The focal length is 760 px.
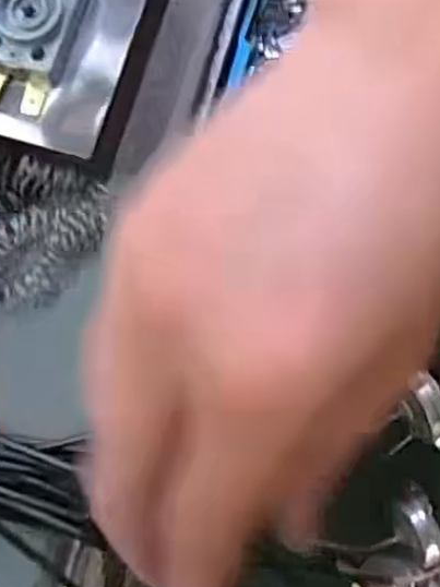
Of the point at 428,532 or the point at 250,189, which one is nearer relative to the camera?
the point at 250,189

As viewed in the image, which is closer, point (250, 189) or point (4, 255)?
point (250, 189)

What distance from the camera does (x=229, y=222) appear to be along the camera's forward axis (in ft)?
0.524

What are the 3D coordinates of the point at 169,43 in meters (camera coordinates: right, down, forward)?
(-0.019, -0.094, 0.276)

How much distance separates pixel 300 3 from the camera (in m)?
0.288

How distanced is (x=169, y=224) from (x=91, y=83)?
0.103m

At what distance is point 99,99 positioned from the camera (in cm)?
24.9

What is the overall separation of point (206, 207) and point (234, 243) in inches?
0.48

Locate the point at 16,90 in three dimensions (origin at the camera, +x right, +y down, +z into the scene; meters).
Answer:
(-0.068, -0.068, 0.250)

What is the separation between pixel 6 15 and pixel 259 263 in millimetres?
142

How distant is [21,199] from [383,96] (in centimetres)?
14.6

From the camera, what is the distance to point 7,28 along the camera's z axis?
0.240 meters

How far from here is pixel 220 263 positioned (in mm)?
157

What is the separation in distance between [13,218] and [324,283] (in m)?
0.144

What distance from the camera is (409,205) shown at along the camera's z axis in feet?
0.508

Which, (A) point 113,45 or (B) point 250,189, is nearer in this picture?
(B) point 250,189

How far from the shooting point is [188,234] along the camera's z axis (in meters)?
0.163

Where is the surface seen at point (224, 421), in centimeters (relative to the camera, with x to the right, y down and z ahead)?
(0.1, 2.6, 15.9)

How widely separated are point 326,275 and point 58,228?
0.134 metres

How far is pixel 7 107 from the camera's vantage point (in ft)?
0.820

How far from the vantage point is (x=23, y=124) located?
9.77 inches
